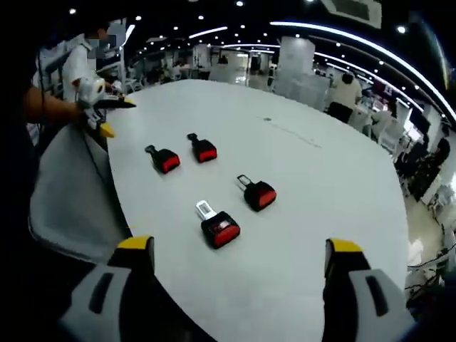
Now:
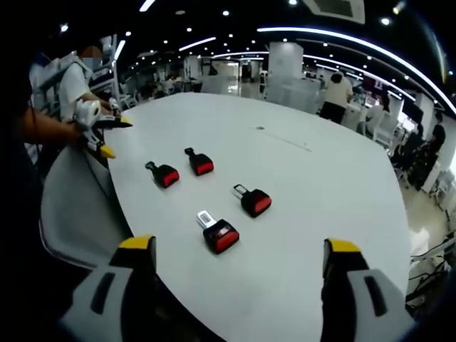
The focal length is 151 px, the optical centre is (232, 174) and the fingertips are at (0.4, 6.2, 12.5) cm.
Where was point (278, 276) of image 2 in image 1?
[281, 274]
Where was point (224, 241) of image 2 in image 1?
[223, 235]
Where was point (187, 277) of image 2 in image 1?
[183, 270]
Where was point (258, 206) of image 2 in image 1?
[262, 199]
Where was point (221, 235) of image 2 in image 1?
[221, 229]
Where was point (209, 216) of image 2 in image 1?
[208, 207]
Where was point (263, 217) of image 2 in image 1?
[267, 212]
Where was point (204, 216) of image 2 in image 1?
[204, 206]
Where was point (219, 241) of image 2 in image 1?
[218, 235]
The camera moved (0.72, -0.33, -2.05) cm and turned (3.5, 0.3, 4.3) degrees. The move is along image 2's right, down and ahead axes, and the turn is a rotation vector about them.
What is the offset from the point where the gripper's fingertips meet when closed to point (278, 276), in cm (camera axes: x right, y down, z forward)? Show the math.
In image 1: (281, 274)
Lens distortion: too large to triangulate
Estimated depth ≈ 19.5 cm
Right of the camera ≈ 7.4 cm
Down from the camera ≈ 16.4 cm
From the fingertips = (right, down, depth) - fingertips = (7.4, 16.4, 19.5) - (0.4, 6.2, 12.5) = (7.0, 10.2, 7.0) cm
Between the fingers? no
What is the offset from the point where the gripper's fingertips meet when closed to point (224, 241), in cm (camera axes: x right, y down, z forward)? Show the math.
In image 1: (223, 235)
Lens distortion: small
With the camera's turn undone = (223, 235) rotated by (-3.5, -0.3, -4.3) degrees = (227, 247)
Parallax in y = 247 - 241 = 6 px, too small to triangulate
Estimated depth ≈ 22.6 cm
Right of the camera ≈ -1.4 cm
Down from the camera ≈ 10.7 cm
From the fingertips = (right, down, depth) - fingertips = (-1.4, 10.7, 22.6) - (0.4, 6.2, 12.5) = (-1.8, 4.5, 10.1) cm
Between the fingers? no
